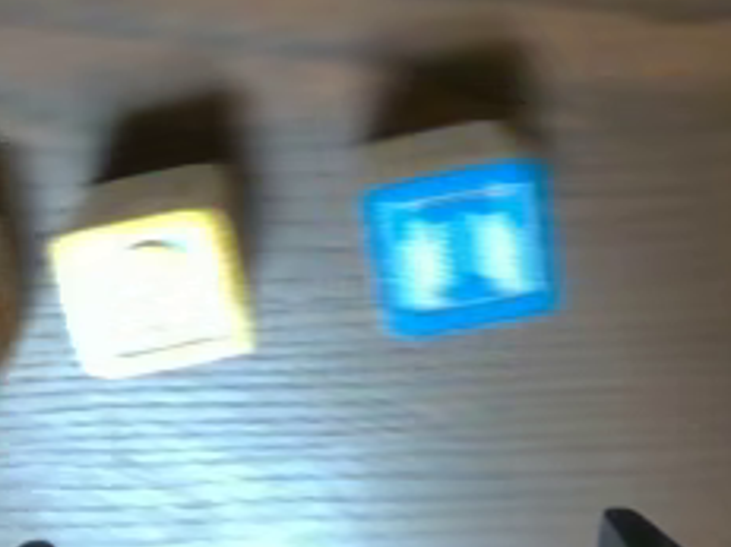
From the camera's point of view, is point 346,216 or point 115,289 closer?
point 115,289

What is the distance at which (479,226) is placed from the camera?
186 millimetres

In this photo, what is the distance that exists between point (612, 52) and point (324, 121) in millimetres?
59

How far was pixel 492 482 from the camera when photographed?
0.243 meters

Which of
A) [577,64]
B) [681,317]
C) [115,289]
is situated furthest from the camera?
[681,317]

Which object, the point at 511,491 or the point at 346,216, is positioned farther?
the point at 511,491

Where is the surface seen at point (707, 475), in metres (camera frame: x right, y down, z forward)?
(0.079, 0.047, 0.246)

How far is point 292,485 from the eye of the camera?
0.239m

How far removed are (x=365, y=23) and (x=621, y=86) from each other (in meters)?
0.054

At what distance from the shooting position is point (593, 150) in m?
0.215

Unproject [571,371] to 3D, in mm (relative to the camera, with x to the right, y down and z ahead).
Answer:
(45, 22, 234)

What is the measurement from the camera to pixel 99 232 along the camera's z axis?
18.3 cm

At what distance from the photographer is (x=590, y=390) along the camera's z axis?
23.6cm

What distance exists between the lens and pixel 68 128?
20.5cm

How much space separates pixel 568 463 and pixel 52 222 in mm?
128

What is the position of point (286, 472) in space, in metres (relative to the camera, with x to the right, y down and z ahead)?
(-0.019, 0.046, 0.238)

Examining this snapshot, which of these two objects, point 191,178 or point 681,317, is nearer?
point 191,178

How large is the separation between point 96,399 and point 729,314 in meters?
0.141

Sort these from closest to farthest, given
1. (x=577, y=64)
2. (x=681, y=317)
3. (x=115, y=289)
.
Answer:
(x=115, y=289) → (x=577, y=64) → (x=681, y=317)

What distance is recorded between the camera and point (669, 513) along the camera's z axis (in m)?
0.249

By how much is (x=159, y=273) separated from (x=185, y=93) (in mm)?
41

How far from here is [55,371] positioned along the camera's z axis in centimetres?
22.4

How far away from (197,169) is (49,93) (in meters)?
0.033
